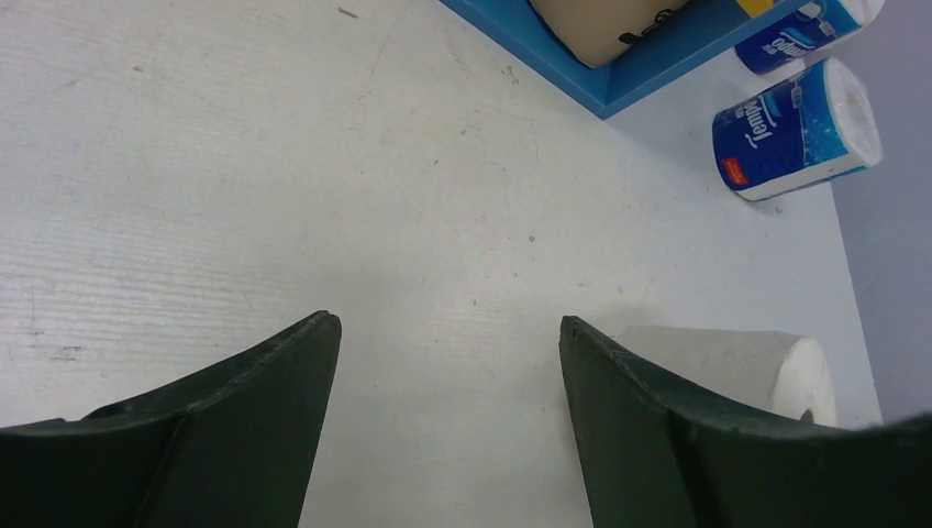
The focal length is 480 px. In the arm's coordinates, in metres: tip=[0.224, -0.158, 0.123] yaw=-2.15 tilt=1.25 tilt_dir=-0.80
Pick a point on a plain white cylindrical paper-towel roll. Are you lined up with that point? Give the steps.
Plain white cylindrical paper-towel roll: pixel (762, 367)
Where the gripper would land if it went straight down: (329, 355)
Offset right in the image ≈ 0.174 m
Offset up in the image ≈ -0.005 m
Image right, in the arm's axes = (cos(yaw), sin(yaw)) = (cos(-2.15), sin(-2.15)) = (-0.547, -0.837)
Image up, in the arm's axes = (-sin(yaw), cos(yaw)) = (0.837, -0.547)
Move = offset right * image right + offset up * image up = 0.174 * (-0.547, -0.837) + (-0.005) * (0.837, -0.547) = (-0.099, -0.143) m
Target = tip + move = (0.224, -0.158) + (-0.099, -0.143) = (0.125, -0.301) m
Length of the move = sqrt((-0.099)^2 + (-0.143)^2) = 0.174 m
Lined up (within 0.02 m)? 0.174 >= 0.02, so no
